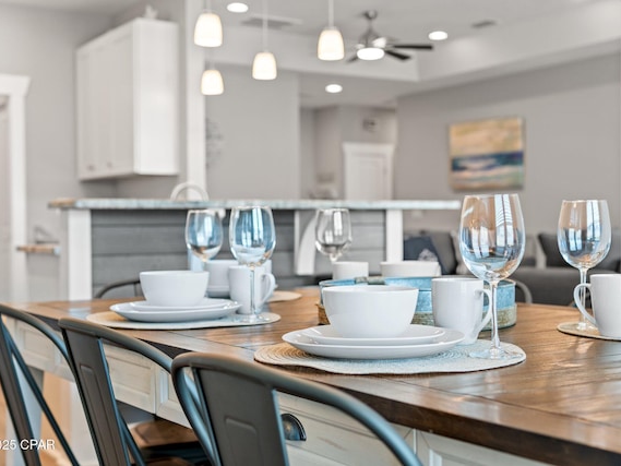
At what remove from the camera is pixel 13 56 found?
7.07m

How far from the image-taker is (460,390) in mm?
1017

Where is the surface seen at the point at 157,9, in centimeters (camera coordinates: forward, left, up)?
(691, 122, 178)

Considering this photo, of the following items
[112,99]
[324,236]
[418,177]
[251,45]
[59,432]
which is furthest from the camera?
[418,177]

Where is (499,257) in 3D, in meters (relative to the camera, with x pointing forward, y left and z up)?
(1.20, -0.26, -0.03)

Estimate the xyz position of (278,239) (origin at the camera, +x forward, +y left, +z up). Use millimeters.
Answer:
(4273, 156, -32)

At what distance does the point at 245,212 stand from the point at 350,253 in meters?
2.73

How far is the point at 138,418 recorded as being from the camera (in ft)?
9.67

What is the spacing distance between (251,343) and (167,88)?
5.38 m

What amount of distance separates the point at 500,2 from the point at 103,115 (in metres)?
3.36

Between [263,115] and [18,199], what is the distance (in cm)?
255

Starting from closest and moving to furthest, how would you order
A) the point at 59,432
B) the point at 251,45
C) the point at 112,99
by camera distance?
the point at 59,432, the point at 112,99, the point at 251,45

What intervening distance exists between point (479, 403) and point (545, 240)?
540 cm

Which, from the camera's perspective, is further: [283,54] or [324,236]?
[283,54]

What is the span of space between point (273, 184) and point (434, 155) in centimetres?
253

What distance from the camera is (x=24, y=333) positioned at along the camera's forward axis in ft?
6.89

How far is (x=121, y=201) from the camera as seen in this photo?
12.4ft

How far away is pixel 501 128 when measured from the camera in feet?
29.9

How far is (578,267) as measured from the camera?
5.39ft

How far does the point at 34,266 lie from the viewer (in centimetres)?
521

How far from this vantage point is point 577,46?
755cm

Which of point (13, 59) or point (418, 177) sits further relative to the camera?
point (418, 177)

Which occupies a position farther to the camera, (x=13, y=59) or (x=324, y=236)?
(x=13, y=59)
